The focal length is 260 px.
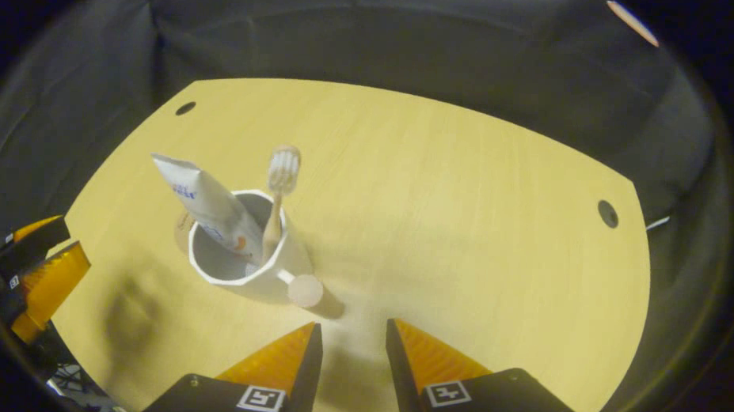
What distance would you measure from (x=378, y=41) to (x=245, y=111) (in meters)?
0.30

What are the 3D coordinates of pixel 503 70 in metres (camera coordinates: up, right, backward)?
(0.290, 0.256, -0.372)

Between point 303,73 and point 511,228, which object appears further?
point 303,73

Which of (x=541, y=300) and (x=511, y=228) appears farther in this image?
(x=511, y=228)

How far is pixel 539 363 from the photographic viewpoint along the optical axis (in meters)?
0.17

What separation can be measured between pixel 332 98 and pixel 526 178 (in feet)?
1.17

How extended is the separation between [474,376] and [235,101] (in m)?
0.58

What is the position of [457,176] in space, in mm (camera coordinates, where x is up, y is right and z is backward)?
(45, 117, -322)

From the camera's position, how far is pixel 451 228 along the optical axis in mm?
271

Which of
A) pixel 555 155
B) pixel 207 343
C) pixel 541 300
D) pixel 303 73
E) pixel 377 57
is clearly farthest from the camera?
pixel 303 73

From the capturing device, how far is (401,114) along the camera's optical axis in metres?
0.41

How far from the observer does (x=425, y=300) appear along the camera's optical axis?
0.718 feet

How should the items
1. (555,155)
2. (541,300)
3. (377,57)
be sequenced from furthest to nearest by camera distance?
(377,57) → (555,155) → (541,300)

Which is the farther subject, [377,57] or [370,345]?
[377,57]

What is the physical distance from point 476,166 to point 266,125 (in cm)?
32.3

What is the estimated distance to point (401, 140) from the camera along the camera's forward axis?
369mm

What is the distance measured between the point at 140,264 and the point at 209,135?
0.26 m

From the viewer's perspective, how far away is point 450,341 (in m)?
0.19

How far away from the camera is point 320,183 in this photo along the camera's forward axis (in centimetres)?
30.7

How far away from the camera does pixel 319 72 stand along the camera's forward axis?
0.54 metres

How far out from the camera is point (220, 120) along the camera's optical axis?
40.0 centimetres

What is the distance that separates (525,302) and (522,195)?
0.16 meters

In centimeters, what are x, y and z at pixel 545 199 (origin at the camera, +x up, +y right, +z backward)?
(1.9, 24.4, -29.8)
